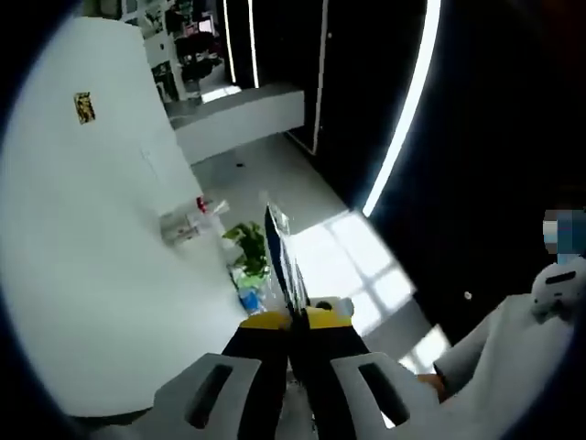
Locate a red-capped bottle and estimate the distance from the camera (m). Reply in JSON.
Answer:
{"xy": [188, 220], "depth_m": 0.414}

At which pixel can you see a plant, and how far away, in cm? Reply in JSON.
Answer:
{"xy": [249, 252], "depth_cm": 114.3}

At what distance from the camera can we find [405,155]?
2157 millimetres

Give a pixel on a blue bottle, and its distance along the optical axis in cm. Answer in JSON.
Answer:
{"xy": [249, 301], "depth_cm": 91.9}

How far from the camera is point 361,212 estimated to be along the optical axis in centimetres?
313.5

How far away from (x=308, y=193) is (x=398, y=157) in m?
1.748

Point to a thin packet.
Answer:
(279, 261)

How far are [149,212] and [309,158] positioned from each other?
12.021 feet

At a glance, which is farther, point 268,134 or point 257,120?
point 268,134

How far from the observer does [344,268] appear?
8.626 ft

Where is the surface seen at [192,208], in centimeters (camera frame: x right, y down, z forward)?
(-25.2, -2.8, 42.5)

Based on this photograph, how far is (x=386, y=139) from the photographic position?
2.372m

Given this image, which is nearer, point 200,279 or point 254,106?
point 200,279

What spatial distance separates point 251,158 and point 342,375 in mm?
3896

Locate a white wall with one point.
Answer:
(82, 275)

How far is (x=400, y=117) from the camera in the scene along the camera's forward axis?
4.703 ft

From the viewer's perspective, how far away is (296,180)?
340.5 centimetres

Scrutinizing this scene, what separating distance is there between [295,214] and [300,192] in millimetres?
474

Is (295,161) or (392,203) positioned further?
(295,161)

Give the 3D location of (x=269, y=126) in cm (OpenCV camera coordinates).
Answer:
(-44.0, -155.1, 292.7)

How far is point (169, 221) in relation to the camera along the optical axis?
0.405 meters

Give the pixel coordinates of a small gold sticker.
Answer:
[84, 107]

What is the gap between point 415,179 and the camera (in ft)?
7.177
